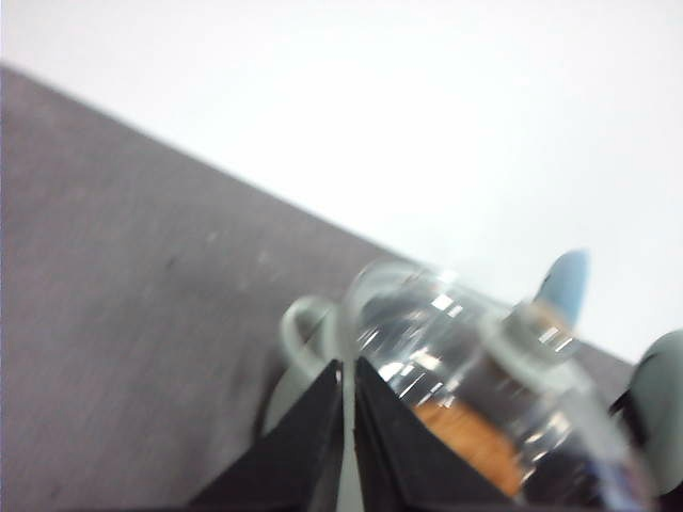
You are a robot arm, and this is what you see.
What distance is the spot at pixel <664, 252> from the camera at? Answer in centimeters. A rough figure will do. Spell it out. Ninety centimetres
How far is the spot at pixel <201, 485> from me, looking through this camera? Answer in centimeters. A rough figure will do. Spell it out. Thirty-one centimetres
farther from camera: the spot at pixel <187, 91> than the spot at pixel <560, 285>? (yes/no) Yes
What's the straight distance from the spot at pixel <187, 91> over to the spot at pixel <247, 477>? Answer in centimeters. A rough figure will do. Spell it out. Sixty-nine centimetres
Compute the depth of the spot at pixel <88, 250> in camera coordinates. Answer in centimeters. A rough figure will do. Spell it out. Forty-four centimetres
Which is closer to the camera if you compare the spot at pixel <247, 477> and the spot at pixel <288, 392>? The spot at pixel <247, 477>
Compute the norm of the vector from the spot at pixel <560, 285> to the spot at pixel <88, 250>. Answer in centimeters. A rough figure will do. Spell it out. Forty-nine centimetres
